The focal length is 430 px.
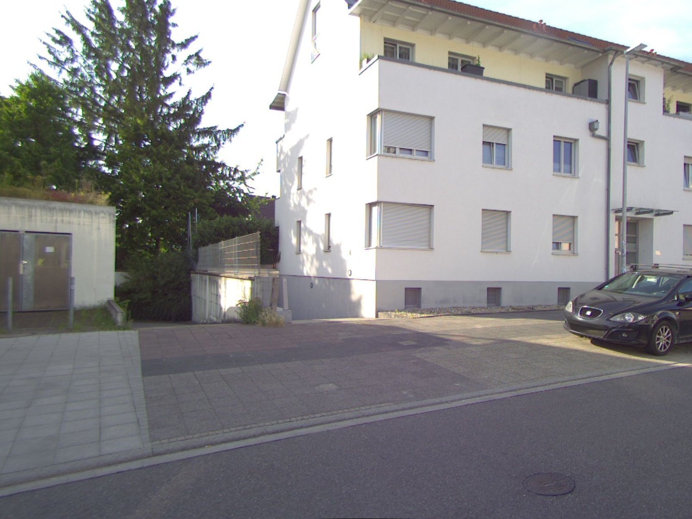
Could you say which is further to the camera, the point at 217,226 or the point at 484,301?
the point at 217,226

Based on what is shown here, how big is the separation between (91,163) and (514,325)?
28009 millimetres

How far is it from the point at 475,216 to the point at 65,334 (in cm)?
1146

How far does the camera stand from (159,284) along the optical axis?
22.8 meters

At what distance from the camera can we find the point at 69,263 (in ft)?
39.0

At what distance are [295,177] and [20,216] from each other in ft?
33.7

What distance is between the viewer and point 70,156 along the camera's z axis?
884 inches

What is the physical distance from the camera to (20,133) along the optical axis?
72.9 feet

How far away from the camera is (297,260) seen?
18.7 metres

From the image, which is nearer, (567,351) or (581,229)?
(567,351)

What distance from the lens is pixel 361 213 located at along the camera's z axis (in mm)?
13625

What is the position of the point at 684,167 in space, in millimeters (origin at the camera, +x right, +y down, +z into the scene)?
(14378, -3751, 17373)

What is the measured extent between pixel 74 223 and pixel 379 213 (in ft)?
27.8

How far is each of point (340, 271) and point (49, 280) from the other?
8298mm

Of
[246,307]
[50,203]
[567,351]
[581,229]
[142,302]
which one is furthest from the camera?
[142,302]

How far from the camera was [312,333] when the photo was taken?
8.30m

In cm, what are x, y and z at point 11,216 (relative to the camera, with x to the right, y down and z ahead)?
(-840, -105, 1122)

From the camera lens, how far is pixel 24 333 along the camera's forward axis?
7873 millimetres

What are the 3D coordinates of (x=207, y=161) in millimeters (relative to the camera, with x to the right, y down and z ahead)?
(-8961, -6099, 28357)

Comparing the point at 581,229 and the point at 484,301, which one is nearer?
the point at 484,301

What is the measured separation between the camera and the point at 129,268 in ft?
72.7

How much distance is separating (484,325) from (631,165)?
11766 millimetres

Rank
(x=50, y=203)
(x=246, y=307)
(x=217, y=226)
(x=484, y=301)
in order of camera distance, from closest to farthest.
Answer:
1. (x=246, y=307)
2. (x=50, y=203)
3. (x=484, y=301)
4. (x=217, y=226)
